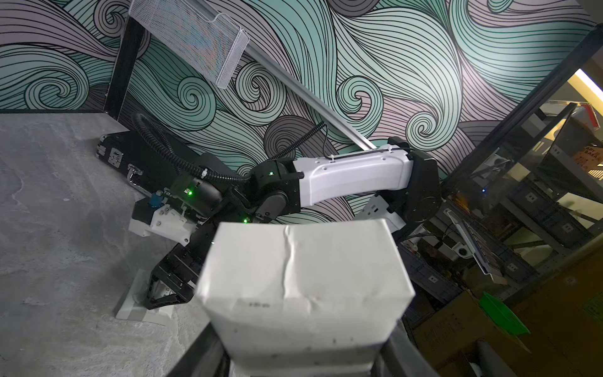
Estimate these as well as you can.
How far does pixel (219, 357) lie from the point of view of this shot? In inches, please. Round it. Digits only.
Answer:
3
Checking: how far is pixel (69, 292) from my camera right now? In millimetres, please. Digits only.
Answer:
306
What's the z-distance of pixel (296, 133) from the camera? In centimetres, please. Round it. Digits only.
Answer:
69
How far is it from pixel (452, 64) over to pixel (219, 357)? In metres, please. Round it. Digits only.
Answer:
0.77
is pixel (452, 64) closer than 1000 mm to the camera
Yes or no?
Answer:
yes
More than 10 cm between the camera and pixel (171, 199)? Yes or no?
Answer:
yes
